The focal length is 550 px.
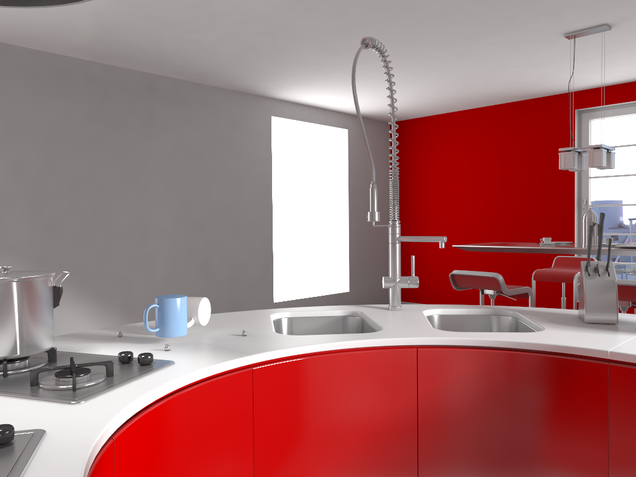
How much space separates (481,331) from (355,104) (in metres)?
0.89

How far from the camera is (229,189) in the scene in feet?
18.9

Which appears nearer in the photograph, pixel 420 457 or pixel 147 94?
pixel 420 457

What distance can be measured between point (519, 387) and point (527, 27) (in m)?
3.38

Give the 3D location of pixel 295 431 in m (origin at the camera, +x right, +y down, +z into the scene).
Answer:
(-0.06, 0.48, 1.36)

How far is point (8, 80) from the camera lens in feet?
14.0

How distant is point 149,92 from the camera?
5114 mm

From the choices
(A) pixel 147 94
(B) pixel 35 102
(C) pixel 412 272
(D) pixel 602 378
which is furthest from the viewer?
(A) pixel 147 94

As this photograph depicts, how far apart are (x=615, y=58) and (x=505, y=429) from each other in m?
4.47

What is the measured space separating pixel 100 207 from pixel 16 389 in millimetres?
4044

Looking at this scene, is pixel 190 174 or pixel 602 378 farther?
pixel 190 174

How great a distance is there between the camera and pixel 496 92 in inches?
237

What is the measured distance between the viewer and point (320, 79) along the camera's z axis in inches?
213

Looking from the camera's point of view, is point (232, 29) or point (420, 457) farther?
point (232, 29)

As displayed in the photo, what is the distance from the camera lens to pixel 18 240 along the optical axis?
4.32 m

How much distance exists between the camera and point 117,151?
489 cm

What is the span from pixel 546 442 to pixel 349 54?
3.85 metres

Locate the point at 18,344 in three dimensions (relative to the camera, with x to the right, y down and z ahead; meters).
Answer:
(-0.61, 0.21, 1.12)

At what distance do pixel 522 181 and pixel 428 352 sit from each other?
5.49 meters

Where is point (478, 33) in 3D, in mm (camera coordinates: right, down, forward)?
(1207, -1538, 4140)

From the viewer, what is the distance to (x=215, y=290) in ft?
18.6

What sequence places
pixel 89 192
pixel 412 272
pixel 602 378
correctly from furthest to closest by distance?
pixel 89 192 > pixel 412 272 > pixel 602 378

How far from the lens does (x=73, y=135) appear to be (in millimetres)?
4618
